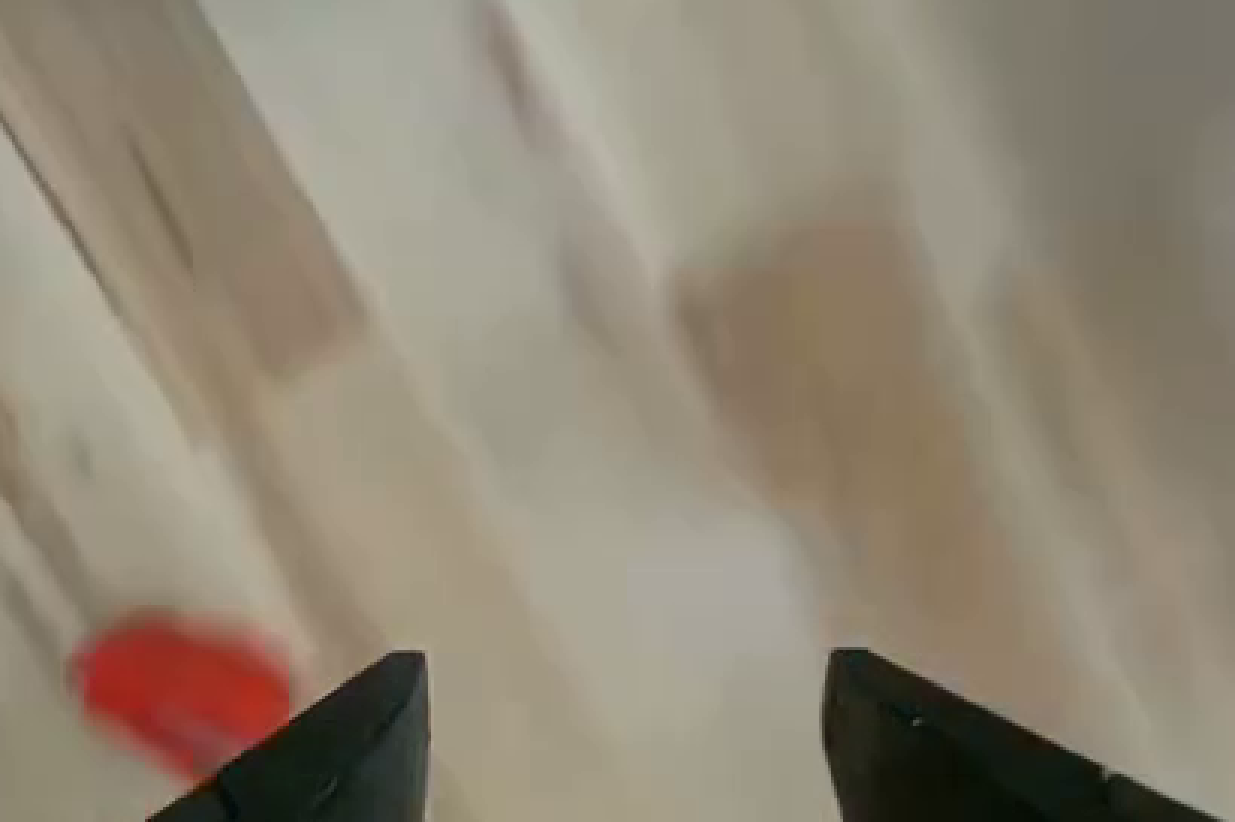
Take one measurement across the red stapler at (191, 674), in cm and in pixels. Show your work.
True size ~ 2.6 cm
Opposite edges: (145, 744), (222, 629)
Size in pixels = sqrt((222 - 145)**2 + (744 - 629)**2) = 138 px
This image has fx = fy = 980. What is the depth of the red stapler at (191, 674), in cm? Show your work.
Distance = focal length * true size / size in pixels = 980 * 2.6 / 138 = 18.5 cm
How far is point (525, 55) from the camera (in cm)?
15.2
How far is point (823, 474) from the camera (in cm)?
16.2
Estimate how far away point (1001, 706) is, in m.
0.167
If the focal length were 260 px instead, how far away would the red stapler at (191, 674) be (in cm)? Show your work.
Distance = focal length * true size / size in pixels = 260 * 2.6 / 138 = 4.9 cm
